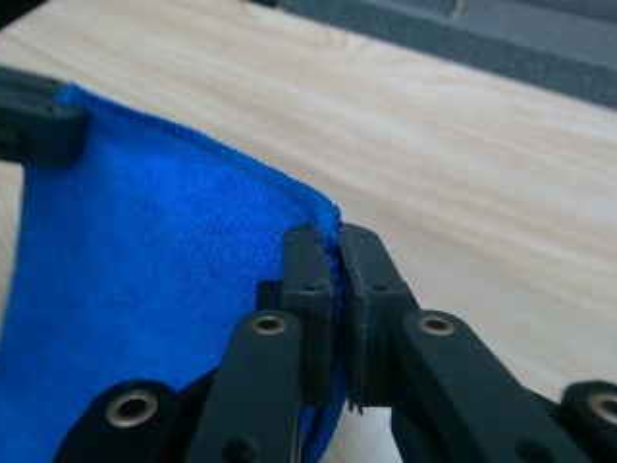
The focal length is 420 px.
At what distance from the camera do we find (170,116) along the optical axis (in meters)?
0.283

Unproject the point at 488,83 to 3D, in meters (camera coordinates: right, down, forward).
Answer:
(0.115, -0.094, 0.271)

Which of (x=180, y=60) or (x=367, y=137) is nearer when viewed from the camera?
(x=367, y=137)

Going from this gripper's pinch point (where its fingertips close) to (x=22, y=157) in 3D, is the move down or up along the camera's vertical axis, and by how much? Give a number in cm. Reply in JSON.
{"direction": "up", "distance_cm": 3.0}

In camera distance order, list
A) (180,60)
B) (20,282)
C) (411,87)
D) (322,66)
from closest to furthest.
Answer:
1. (20,282)
2. (411,87)
3. (322,66)
4. (180,60)

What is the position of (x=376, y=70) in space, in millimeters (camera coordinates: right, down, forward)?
(47, -111, 289)

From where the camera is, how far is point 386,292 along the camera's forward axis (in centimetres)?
7.4

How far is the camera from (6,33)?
367 mm

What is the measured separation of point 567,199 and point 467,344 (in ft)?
0.632

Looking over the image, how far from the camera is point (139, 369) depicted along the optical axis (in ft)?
0.463

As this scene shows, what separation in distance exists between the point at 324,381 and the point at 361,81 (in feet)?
0.810

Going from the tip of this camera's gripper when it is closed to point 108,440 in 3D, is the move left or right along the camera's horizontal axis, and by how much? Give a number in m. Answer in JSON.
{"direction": "left", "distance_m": 0.028}

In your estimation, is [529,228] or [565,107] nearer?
[529,228]

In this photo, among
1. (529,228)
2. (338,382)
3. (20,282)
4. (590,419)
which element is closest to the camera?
(590,419)

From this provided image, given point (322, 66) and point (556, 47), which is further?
point (556, 47)

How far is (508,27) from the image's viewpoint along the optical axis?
1.230 m

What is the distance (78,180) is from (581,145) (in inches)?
9.92

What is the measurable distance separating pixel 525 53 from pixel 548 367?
4.038 feet

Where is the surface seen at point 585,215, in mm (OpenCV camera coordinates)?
(138, -8, 214)

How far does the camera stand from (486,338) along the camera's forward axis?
185 mm

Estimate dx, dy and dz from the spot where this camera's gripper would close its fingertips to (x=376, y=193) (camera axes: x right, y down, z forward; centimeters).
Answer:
(3.3, -2.7, 12.0)

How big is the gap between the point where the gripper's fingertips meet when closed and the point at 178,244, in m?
0.047

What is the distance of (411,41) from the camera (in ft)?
4.063

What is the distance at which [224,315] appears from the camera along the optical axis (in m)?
0.121

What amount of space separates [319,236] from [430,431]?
47 mm

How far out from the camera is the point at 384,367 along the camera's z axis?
0.248 ft

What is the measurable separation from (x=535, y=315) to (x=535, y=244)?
3.8cm
